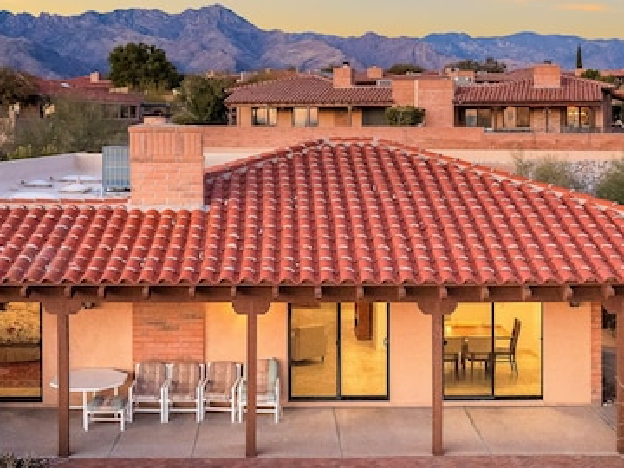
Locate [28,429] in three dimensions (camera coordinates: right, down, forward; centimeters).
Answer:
(-442, 304, 1540)

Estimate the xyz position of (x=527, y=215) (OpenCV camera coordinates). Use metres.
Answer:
(3.59, -0.30, 16.22)

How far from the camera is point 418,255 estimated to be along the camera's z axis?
1440 cm

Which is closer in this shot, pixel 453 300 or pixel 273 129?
pixel 453 300

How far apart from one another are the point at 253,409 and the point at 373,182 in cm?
571

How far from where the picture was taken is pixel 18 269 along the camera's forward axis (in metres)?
13.9

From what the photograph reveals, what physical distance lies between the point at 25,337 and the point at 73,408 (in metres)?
1.47

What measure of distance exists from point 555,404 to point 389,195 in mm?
4614

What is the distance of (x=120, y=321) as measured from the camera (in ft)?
54.2

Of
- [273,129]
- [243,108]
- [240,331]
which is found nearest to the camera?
[240,331]

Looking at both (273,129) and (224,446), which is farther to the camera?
(273,129)

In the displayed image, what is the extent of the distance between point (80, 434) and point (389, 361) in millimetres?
5193

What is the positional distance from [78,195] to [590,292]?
11757mm

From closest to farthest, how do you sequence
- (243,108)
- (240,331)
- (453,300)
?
(453,300) → (240,331) → (243,108)

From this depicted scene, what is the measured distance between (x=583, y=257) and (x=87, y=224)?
7.79 meters

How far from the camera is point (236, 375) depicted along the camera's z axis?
1624 cm

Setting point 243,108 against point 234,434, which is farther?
point 243,108

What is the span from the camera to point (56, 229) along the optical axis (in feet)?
50.7

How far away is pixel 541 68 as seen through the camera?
6713 centimetres

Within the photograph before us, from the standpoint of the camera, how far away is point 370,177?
60.3 ft

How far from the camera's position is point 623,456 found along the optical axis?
556 inches

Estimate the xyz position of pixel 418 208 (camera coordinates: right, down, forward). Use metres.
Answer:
(1.81, -0.43, 16.56)

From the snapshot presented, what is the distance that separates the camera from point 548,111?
66.0 meters
